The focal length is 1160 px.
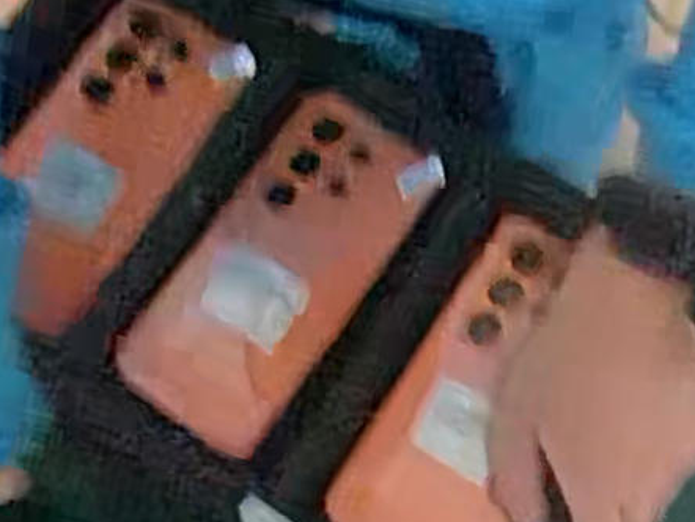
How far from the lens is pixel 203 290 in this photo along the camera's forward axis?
21.68 inches

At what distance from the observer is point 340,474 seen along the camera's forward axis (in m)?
0.528

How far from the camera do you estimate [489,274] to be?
553 mm

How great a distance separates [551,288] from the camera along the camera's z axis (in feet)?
1.799

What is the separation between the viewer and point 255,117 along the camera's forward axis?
57.3 centimetres

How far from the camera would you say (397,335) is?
55.0cm

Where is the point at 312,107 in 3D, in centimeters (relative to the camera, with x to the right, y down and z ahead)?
(-1.7, -7.4, 56.6)

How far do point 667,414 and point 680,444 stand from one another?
0.015 meters

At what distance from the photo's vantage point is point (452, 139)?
567mm

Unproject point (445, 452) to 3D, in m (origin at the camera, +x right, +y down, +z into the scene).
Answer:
(0.045, 0.088, 0.533)

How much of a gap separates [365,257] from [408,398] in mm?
71

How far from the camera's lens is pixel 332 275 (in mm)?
557

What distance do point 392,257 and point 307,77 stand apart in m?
0.097

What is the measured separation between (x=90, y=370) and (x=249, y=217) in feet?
0.341

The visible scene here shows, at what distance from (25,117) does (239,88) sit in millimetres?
105

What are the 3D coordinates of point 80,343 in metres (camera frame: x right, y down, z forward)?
(-0.126, 0.039, 0.552)

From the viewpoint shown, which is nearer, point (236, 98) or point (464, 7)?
point (464, 7)

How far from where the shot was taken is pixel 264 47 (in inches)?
22.58

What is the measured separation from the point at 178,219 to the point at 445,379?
0.152 metres
